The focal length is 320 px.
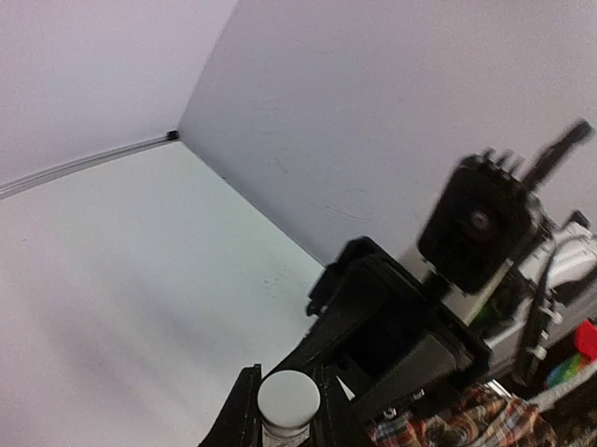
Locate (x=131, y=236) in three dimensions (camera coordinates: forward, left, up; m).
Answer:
(0.493, 0.270, -0.031)

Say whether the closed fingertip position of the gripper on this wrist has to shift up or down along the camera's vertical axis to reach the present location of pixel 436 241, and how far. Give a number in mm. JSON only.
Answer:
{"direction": "up", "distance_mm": 42}

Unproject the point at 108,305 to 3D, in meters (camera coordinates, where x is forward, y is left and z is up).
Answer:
(0.389, 0.258, -0.125)

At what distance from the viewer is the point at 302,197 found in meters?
0.709

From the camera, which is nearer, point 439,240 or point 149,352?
point 439,240

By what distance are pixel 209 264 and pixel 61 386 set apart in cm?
32.5

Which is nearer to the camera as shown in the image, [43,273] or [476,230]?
[476,230]

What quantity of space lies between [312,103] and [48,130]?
0.518 metres

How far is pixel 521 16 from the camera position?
0.384 metres

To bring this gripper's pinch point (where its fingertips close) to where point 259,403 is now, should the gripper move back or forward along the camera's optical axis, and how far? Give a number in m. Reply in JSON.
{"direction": "back", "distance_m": 0.024}

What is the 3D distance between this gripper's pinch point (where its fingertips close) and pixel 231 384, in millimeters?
375

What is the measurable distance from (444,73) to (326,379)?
1.914ft

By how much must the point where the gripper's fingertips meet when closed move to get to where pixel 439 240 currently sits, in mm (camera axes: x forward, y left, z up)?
(21, -58, 43)

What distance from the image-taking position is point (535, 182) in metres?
0.087

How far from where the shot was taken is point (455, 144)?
533 millimetres

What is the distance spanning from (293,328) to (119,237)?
1.111 feet

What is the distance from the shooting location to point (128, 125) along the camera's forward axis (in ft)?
2.031

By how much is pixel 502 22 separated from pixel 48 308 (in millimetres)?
853

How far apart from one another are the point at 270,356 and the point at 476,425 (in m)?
0.437

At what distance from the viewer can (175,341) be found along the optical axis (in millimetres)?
410

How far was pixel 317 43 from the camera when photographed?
0.571 meters

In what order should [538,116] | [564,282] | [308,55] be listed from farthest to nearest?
[308,55] > [538,116] > [564,282]

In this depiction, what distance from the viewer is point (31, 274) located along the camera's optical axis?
1.124 ft

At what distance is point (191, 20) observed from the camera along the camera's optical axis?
0.540 metres

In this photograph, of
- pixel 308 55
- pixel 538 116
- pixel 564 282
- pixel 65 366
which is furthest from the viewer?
pixel 308 55

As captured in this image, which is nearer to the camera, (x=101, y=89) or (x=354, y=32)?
(x=101, y=89)

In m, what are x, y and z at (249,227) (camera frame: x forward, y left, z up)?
(0.672, 0.087, -0.022)
